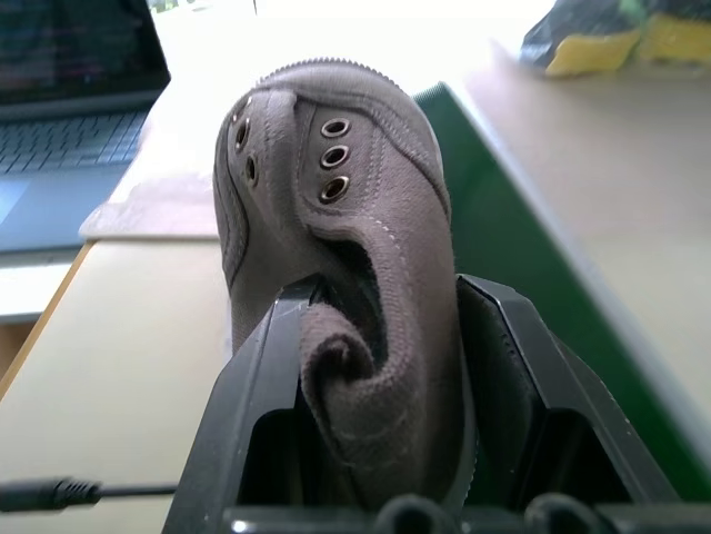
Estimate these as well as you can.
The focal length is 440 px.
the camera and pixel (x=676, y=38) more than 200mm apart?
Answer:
yes
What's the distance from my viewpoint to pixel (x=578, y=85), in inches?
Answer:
Somewhere near 12.6in.
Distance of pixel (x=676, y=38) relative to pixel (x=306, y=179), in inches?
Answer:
It's about 15.1in.
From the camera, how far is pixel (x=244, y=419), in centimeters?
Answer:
About 5.7cm.
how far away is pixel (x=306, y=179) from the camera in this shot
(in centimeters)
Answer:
Close to 9.1cm.
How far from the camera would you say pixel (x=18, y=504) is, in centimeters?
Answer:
Depth: 13.3cm.
